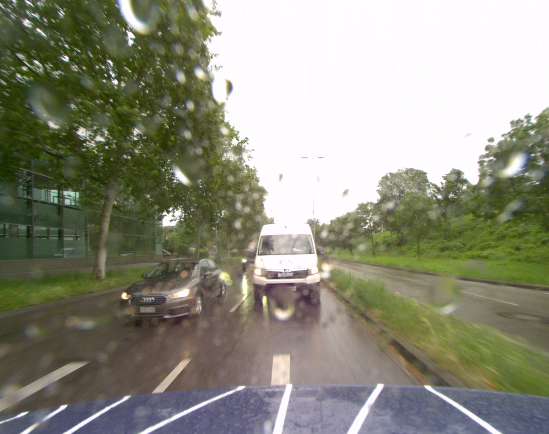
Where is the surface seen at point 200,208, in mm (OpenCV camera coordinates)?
(-7088, -740, 27337)

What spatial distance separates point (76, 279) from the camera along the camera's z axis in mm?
13586

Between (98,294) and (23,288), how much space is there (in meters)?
3.16

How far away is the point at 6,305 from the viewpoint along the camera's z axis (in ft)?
27.4

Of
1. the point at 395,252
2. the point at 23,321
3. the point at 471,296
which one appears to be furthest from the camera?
the point at 395,252

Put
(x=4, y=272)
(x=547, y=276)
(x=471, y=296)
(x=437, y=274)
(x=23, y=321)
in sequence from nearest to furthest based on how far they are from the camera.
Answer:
(x=23, y=321)
(x=471, y=296)
(x=547, y=276)
(x=437, y=274)
(x=4, y=272)

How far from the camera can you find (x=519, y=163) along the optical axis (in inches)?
529

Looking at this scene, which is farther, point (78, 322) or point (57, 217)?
point (57, 217)

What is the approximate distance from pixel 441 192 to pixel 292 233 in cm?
3166

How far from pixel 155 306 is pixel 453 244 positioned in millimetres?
32166

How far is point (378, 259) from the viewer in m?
34.8

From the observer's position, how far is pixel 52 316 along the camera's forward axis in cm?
880

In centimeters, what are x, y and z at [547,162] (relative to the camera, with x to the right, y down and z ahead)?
(1326, -260, 1272)

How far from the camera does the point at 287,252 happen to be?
349 inches

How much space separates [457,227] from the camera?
33625 millimetres

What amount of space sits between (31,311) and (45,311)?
404 millimetres

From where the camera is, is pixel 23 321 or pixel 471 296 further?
pixel 471 296

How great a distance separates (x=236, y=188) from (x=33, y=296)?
72.8 feet

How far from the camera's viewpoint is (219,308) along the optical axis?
26.0 ft

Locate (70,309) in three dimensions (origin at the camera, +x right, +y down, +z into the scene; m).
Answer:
(-6.81, 3.13, 9.19)

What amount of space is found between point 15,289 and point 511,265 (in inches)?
1064

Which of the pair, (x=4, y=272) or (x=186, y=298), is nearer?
(x=186, y=298)

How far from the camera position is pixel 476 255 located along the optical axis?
2217 cm
